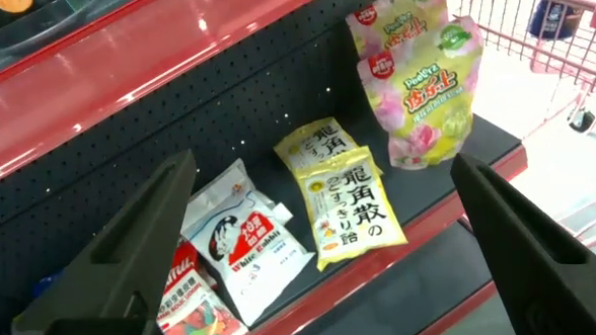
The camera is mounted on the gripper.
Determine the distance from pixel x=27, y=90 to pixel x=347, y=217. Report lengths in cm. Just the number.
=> 41.1
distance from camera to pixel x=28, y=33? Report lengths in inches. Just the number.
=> 6.1
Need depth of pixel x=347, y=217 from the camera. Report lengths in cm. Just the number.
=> 49.8
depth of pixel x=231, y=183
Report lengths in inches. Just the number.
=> 22.3
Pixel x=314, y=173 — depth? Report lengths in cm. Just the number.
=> 57.6
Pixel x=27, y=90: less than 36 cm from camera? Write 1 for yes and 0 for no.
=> 1
